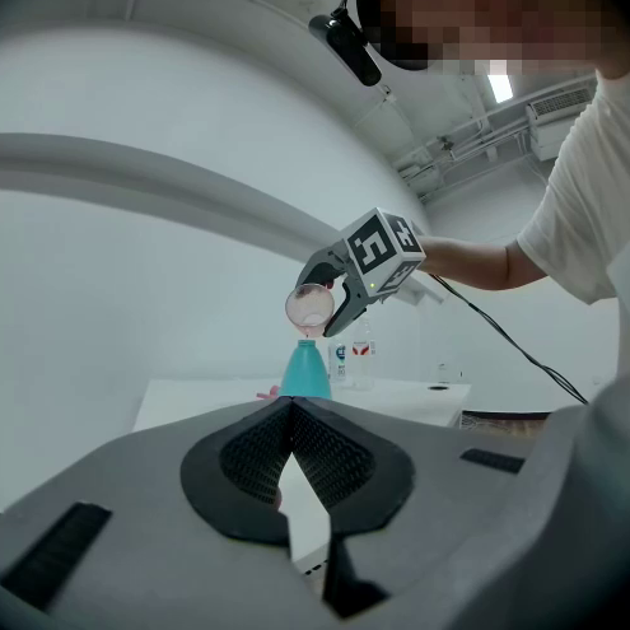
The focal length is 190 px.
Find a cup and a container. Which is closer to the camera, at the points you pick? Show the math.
Cup: at (311, 307), depth ≈ 30.7 cm
Container: at (304, 372), depth ≈ 23.9 cm
Comparison: 23.9 < 30.7
Answer: container
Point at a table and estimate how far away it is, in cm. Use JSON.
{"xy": [415, 401], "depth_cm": 39.7}
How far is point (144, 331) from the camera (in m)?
0.555
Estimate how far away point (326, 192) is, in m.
1.021
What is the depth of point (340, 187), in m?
1.131
